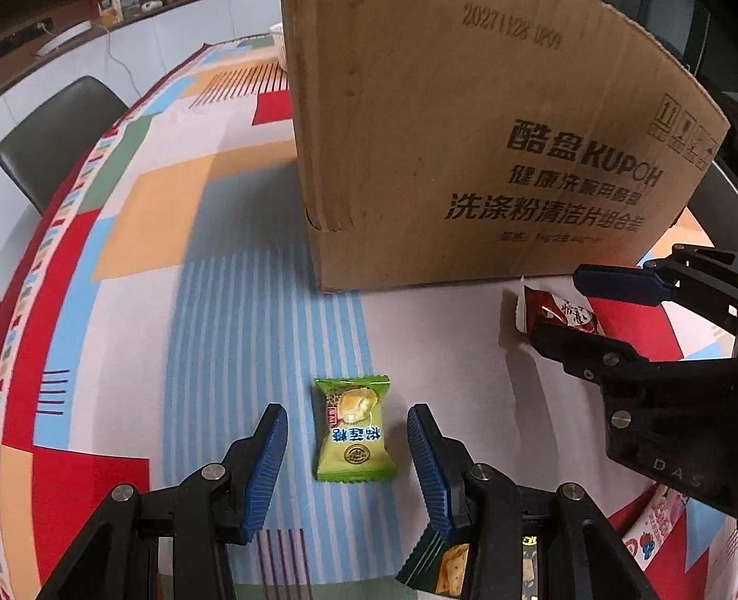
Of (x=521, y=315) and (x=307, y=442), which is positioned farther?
(x=521, y=315)

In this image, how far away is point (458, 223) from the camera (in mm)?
121

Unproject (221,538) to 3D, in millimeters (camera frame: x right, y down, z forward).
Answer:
(-34, 56, 54)

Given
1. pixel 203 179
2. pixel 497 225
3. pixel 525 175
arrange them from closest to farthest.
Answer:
pixel 525 175 → pixel 497 225 → pixel 203 179

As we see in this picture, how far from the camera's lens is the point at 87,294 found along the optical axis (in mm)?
147

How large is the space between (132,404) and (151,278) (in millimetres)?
76

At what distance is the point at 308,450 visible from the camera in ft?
0.374

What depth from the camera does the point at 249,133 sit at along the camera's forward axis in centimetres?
25.0

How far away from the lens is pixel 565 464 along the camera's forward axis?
113mm

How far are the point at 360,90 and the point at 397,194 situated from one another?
40mm

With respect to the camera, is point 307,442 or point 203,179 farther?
point 203,179

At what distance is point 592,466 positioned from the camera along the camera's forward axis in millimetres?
112

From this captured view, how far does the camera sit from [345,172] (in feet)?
0.309

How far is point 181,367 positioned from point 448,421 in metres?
0.123

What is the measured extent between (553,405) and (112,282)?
258mm

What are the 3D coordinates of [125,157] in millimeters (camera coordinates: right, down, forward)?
(-247, -157, 237)

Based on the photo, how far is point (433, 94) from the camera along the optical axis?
0.074m

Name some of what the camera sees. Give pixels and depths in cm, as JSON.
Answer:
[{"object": "desk", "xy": [153, 269], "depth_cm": 16.0}, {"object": "green candy", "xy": [354, 428], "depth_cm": 10.9}]
